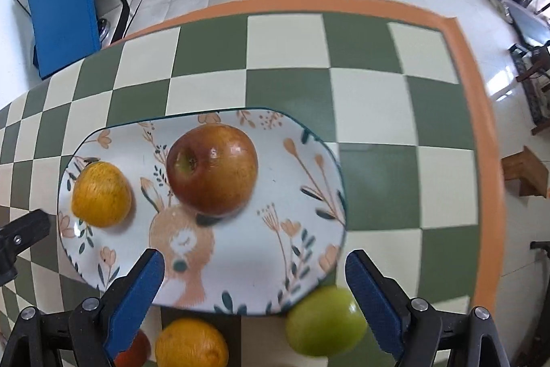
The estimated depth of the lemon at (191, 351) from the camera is 14.8 centimetres.
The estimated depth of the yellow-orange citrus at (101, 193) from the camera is 16.8 centimetres.
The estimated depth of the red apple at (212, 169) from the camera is 14.6 centimetres.
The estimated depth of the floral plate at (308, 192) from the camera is 18.7 centimetres.
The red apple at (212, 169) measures 6.2 centimetres across.
